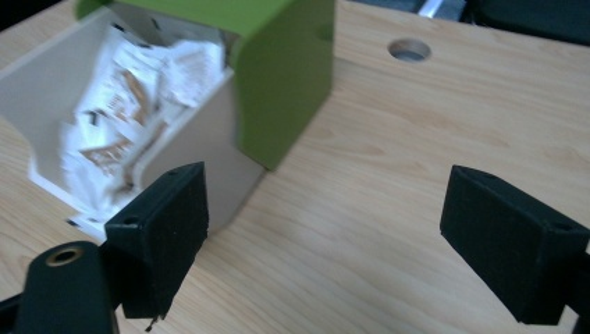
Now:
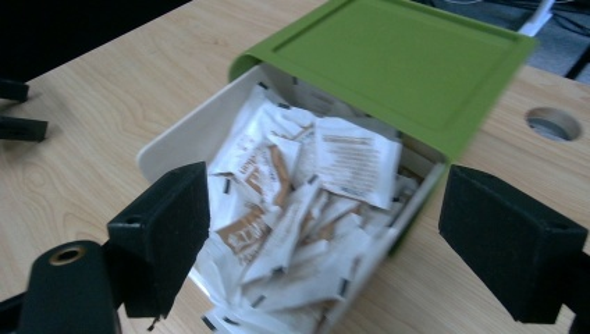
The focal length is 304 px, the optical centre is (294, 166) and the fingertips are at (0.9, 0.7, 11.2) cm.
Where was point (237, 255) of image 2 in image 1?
[100, 167]
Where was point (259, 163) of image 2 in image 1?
[120, 92]
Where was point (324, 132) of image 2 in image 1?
[175, 56]
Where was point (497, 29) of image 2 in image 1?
out of view
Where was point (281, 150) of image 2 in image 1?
[138, 78]
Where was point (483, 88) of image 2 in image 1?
out of view
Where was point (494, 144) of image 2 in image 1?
[361, 71]
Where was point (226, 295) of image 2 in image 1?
[92, 203]
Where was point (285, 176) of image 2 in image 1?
[144, 98]
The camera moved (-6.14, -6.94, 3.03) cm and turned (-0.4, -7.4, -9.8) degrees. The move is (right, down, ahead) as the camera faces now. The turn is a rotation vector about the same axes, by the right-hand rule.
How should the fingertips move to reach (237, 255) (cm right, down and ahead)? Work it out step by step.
Match in image 1: (100, 167)
Lens distortion: small
Corrected for the turn = (100, 167) rotated by (0.4, 7.4, 9.8) degrees = (154, 137)
Disparity in y = 137 - 255 = -118 px
Pixels from centre = 137 - 166 = -29 px
Depth = (focal length * move down - pixels from centre * move ahead) / disparity = (304 * (-6.94) - (-29) * 3.03) / (-118) = (-2109.76 - (-87.87)) / (-118) = -2021.89 / (-118) = 17.1 cm
Right of the camera = (x - centre x) * depth / focal length = (237 - 294) * 17.1 / 304 = -3.2 cm
Down from the camera = (y - centre y) * depth / focal length = (255 - 166) * 17.1 / 304 = 5.0 cm
From the fingertips = (right, down, depth) - fingertips = (-3.2, 5.0, 17.1) - (0.9, 0.7, 11.2) = (-4.1, 4.3, 5.9) cm
If I closed now, would that point be between the fingertips? no
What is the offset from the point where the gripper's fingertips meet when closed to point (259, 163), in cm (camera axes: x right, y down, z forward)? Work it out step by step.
Match in image 1: (120, 92)
Lens distortion: small
Corrected for the turn = (120, 92) rotated by (0.4, 7.4, 9.8) degrees = (182, 70)
Disparity in y = 70 - 163 = -93 px
Pixels from centre = 70 - 166 = -96 px
Depth = (focal length * move down - pixels from centre * move ahead) / disparity = (304 * (-6.94) - (-96) * 3.03) / (-93) = (-2109.76 - (-290.88)) / (-93) = -1818.88 / (-93) = 19.6 cm
Right of the camera = (x - centre x) * depth / focal length = (259 - 294) * 19.6 / 304 = -2.3 cm
Down from the camera = (y - centre y) * depth / focal length = (163 - 166) * 19.6 / 304 = -0.2 cm
From the fingertips = (right, down, depth) - fingertips = (-2.3, -0.2, 19.6) - (0.9, 0.7, 11.2) = (-3.2, -0.9, 8.4) cm
If I closed now, would that point be between the fingertips? no
